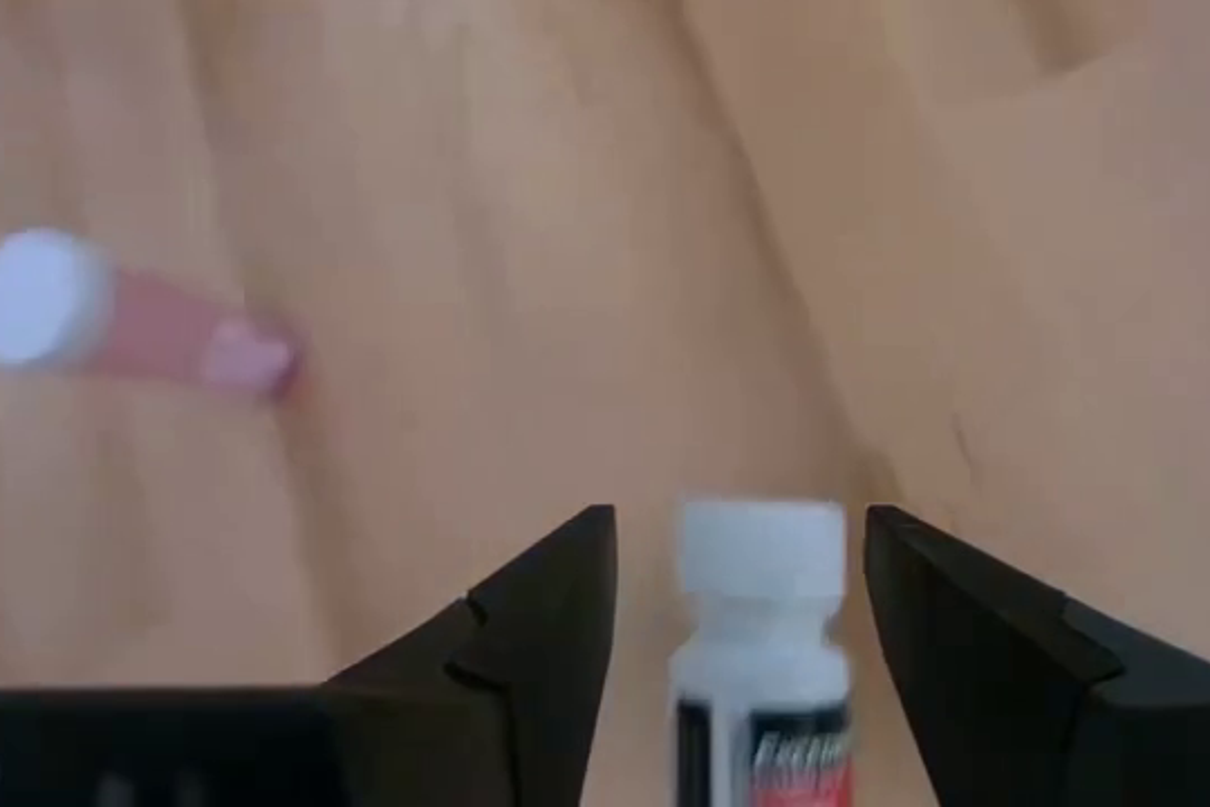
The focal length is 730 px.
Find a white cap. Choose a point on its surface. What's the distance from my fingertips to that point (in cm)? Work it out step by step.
Where the fingertips would meet: pixel (748, 534), depth ≈ 10.9 cm
White cap: pixel (41, 288), depth ≈ 13.6 cm
Ahead = object depth - fingertip depth = 13.6 - 10.9 = 2.7 cm
Right of the fingertips ≈ -13.1 cm
Down from the fingertips ≈ -4.2 cm
Total distance = √(ahead² + right² + down²) = √(2.7² + (-13.1)² + (-4.2)²) = 14.0 cm
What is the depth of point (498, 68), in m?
0.193
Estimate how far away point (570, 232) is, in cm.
18.3
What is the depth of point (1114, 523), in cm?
15.0
